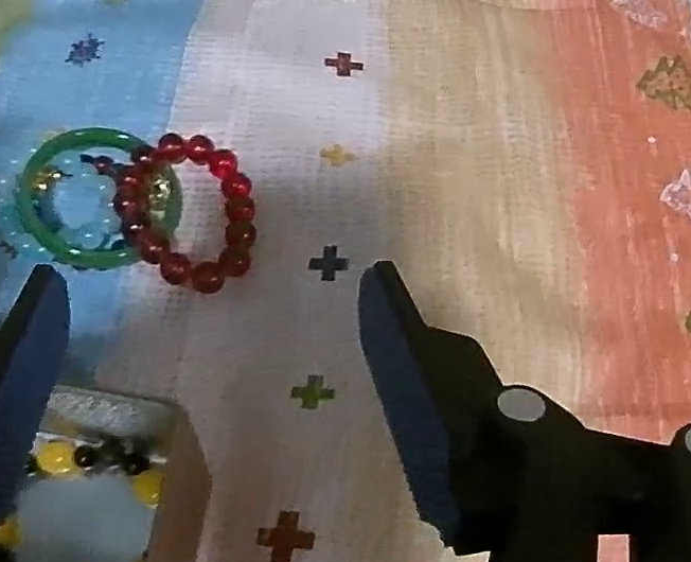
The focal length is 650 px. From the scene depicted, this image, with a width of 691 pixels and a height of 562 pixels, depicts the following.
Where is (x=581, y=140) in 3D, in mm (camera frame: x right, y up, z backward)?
(120, 64, -307)

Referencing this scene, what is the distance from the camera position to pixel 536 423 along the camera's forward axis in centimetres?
8.4

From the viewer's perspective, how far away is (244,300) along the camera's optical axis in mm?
263

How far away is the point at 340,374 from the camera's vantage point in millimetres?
250

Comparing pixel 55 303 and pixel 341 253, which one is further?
pixel 341 253

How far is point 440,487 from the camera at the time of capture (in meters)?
0.081

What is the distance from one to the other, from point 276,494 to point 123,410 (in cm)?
6.7

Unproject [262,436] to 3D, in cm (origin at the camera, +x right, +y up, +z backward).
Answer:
(-2.9, -5.8, -23.7)

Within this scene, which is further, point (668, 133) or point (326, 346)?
point (668, 133)

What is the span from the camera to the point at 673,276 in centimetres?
27.9

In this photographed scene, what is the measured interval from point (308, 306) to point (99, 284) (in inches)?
3.49

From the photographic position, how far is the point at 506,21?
0.340 meters

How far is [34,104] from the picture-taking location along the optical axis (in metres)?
0.303

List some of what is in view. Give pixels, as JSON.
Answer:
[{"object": "red bracelet", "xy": [199, 223]}]

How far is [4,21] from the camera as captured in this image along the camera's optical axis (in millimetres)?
330

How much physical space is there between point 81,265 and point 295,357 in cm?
10.0

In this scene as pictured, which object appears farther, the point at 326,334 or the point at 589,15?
the point at 589,15

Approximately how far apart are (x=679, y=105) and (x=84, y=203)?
1.035 ft
